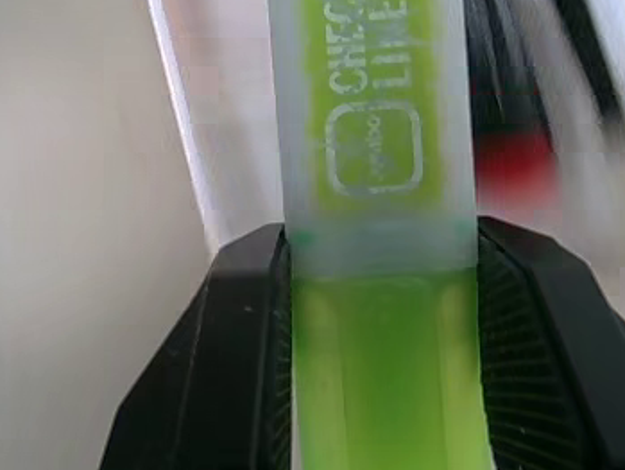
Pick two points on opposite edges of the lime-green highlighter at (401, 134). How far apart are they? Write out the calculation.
Real size ~ 2.3 cm
Edges: (280, 142), (472, 130)
Size in pixels = sqrt((472 - 280)**2 + (142 - 130)**2) = 192 px
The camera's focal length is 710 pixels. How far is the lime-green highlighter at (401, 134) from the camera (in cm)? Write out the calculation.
Distance = focal length * real size / size in pixels = 710 * 2.3 / 192 = 8.5 cm
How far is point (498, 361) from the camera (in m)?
0.079
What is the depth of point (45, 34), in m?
0.144
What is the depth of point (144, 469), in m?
0.059
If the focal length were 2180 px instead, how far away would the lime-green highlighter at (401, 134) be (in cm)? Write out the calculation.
Distance = focal length * real size / size in pixels = 2180 * 2.3 / 192 = 26.1 cm
